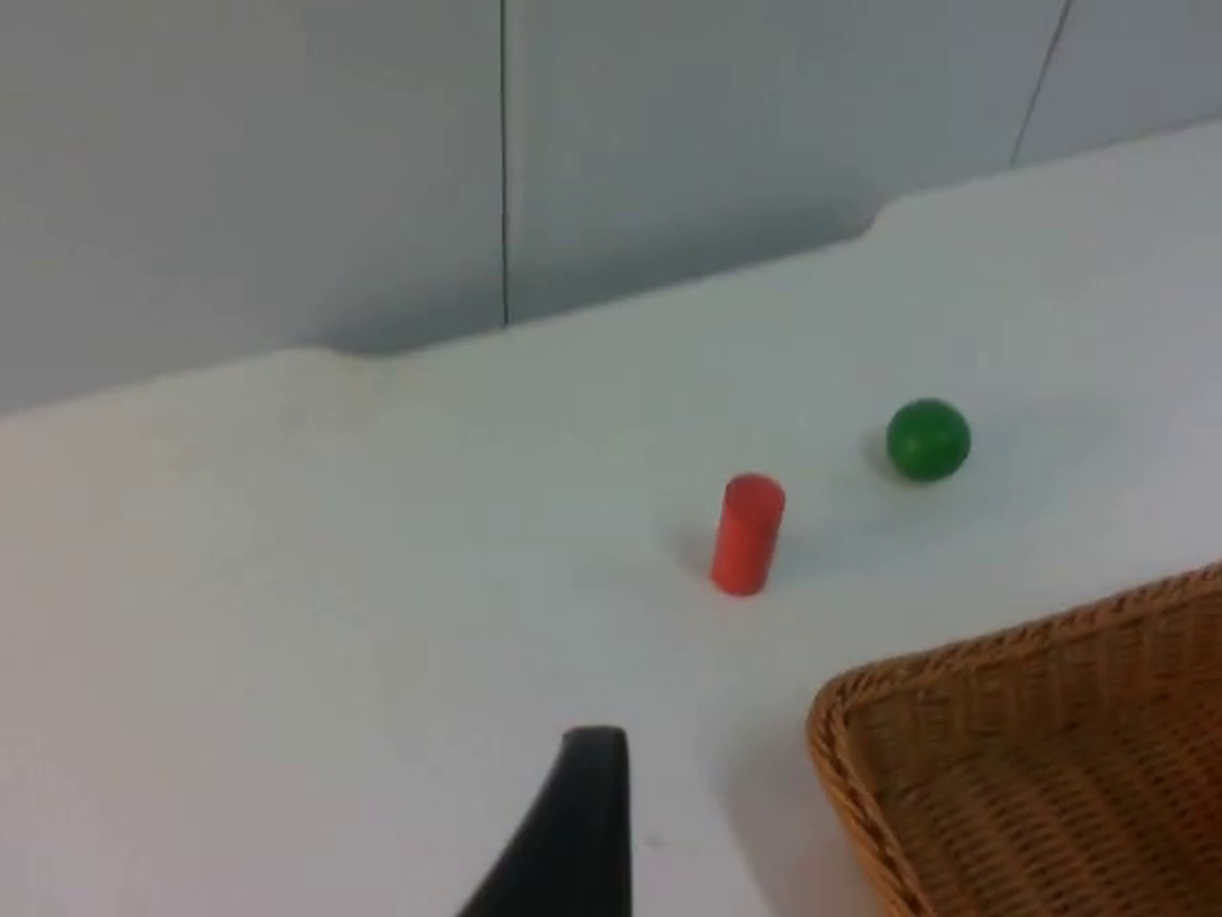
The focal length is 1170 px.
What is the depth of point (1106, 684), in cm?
53.0
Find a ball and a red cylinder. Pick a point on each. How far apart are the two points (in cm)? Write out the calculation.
Ball: pixel (927, 430), depth ≈ 64.1 cm
Red cylinder: pixel (753, 507), depth ≈ 56.8 cm
Gap across the image ≈ 11.0 cm
Depth gap = 64.1 - 56.8 = 7.3 cm
Total distance = sqrt(gap across the image^2 + depth gap^2) = sqrt(11.0^2 + 7.3^2) = 13.2 cm
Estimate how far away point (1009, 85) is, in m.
0.843
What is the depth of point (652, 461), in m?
0.654
